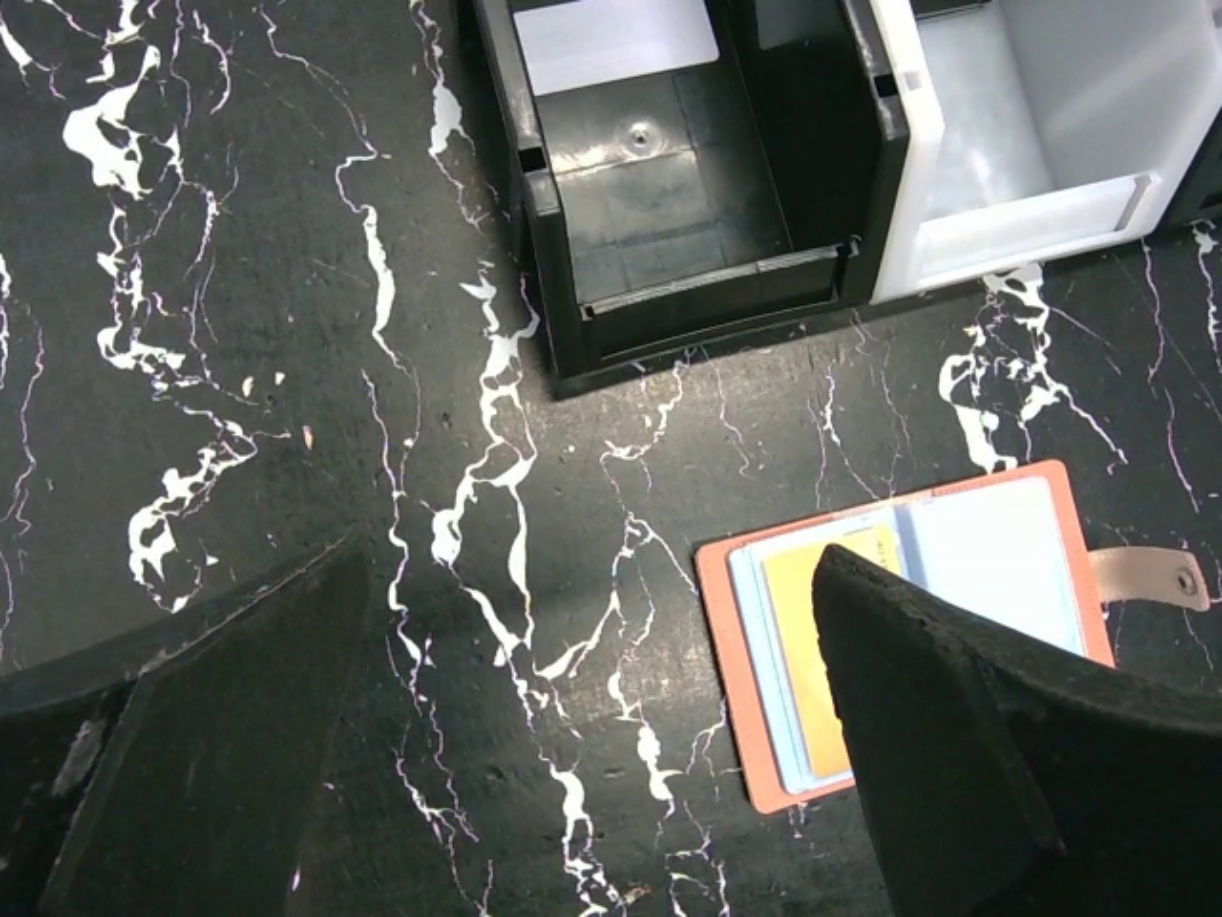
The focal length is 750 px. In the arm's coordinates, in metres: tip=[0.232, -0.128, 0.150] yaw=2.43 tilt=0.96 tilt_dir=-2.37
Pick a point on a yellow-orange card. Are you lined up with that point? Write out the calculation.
Yellow-orange card: at (791, 568)
Going straight down, the gripper lands at: (546, 541)
Offset right in the image ≈ 0.091 m
Offset up in the image ≈ -0.010 m
Image right, in the arm's axes = (cos(yaw), sin(yaw)) = (cos(2.43), sin(2.43)) = (-0.757, 0.653)
Image up, in the arm's axes = (-sin(yaw), cos(yaw)) = (-0.653, -0.757)
Move = offset right · image right + offset up · image up = 0.091 · (-0.757, 0.653) + (-0.010) · (-0.653, -0.757) = (-0.062, 0.067) m
Goal = tip + move = (0.232, -0.128) + (-0.062, 0.067) = (0.170, -0.061) m
Length of the move = √((-0.062)² + 0.067²) = 0.091 m
Lined up (within 0.02 m)? 0.091 ≥ 0.02, so no
